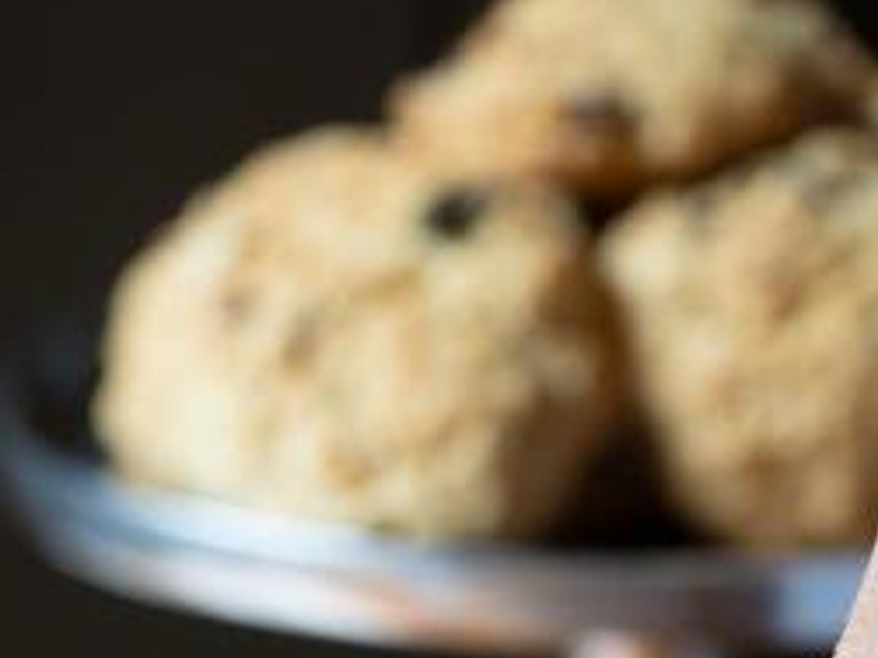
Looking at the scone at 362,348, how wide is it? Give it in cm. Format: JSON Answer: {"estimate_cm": 7.9}
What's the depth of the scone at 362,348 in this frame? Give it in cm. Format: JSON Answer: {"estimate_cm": 107.8}
